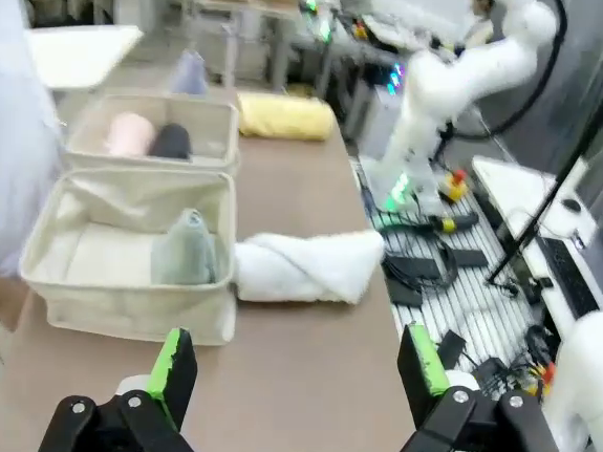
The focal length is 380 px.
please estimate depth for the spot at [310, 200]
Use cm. 77.4 centimeters.
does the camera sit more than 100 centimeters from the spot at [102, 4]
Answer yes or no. Yes.
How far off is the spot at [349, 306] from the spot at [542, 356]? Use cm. 54.5 centimeters.
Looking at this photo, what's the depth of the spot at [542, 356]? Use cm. 74.1 centimeters.
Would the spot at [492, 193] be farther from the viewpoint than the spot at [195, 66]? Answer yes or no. Yes.
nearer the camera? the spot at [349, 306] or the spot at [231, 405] The spot at [231, 405].
